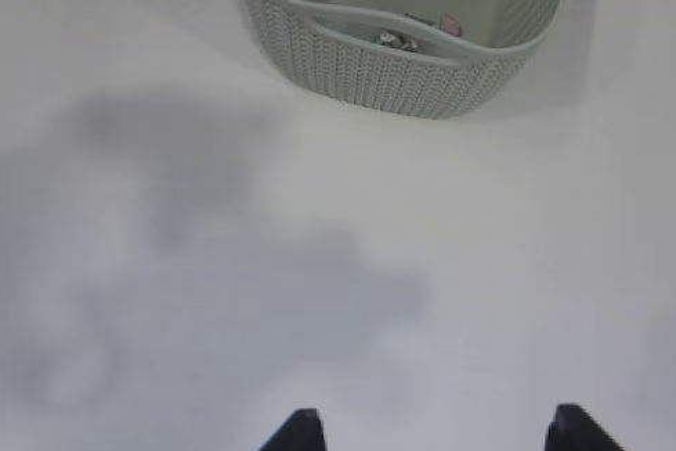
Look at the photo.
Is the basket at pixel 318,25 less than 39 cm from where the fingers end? Yep.
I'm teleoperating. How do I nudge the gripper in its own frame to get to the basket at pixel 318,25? Left: 4.4 cm; up: 5.3 cm; forward: 21.2 cm.
